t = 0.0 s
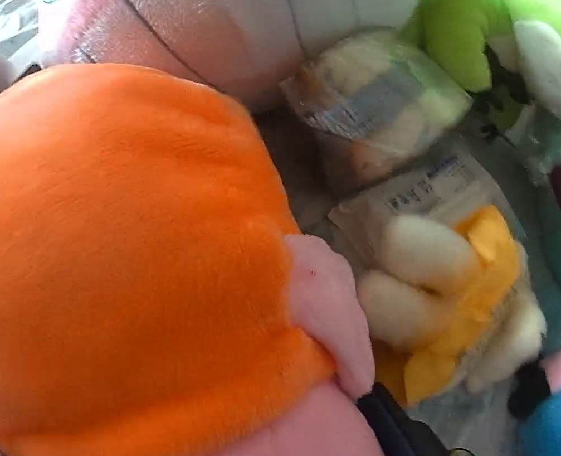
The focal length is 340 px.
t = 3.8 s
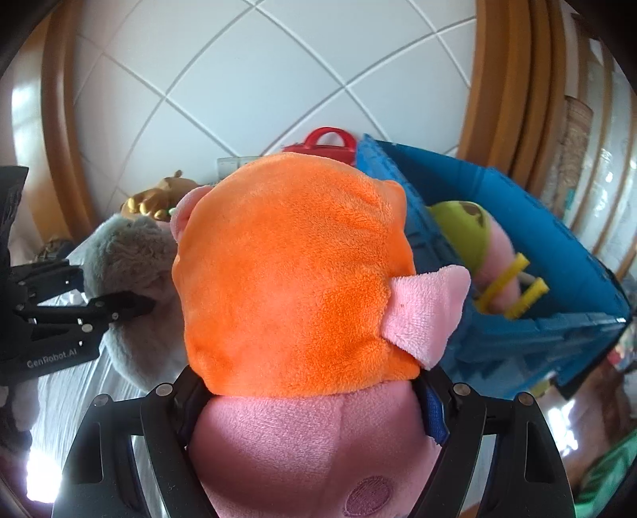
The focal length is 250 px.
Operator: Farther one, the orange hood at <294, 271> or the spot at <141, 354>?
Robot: The spot at <141, 354>.
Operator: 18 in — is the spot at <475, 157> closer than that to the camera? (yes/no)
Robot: No.
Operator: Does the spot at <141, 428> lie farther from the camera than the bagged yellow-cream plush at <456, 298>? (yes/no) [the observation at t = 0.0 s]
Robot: No.
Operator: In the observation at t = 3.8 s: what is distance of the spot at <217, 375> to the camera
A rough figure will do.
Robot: 3 in.
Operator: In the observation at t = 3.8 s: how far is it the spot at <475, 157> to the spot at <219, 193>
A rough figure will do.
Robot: 36 in.
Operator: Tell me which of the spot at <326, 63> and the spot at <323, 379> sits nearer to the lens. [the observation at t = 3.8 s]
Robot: The spot at <323, 379>.
